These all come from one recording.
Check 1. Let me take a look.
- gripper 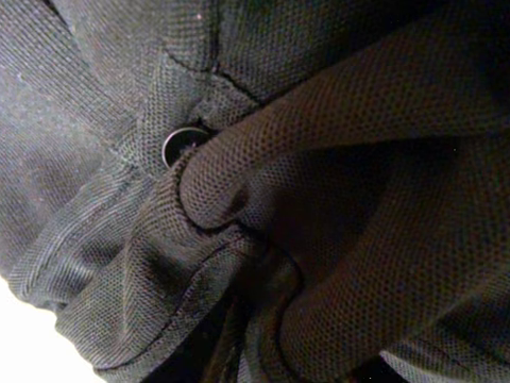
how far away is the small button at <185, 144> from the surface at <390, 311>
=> Somewhere around 2.4 inches.
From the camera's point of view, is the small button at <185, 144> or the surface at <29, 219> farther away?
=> My answer is the surface at <29, 219>.
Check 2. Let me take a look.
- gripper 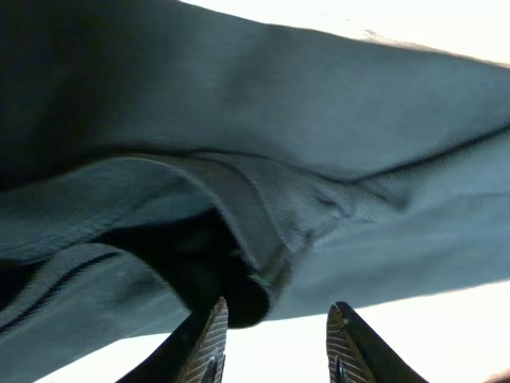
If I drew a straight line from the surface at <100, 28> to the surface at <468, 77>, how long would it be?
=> I get 6.6 inches.
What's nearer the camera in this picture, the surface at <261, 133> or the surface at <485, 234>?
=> I'd say the surface at <261, 133>.
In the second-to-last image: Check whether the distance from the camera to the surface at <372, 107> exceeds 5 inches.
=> No.
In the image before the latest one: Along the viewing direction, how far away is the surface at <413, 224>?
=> Roughly 2.6 inches from the viewpoint.
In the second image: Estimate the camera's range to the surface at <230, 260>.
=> 6.4 inches.
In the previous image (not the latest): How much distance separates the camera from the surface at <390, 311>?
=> Roughly 2.5 inches.
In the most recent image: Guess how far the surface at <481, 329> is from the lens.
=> I'd estimate 12.2 inches.
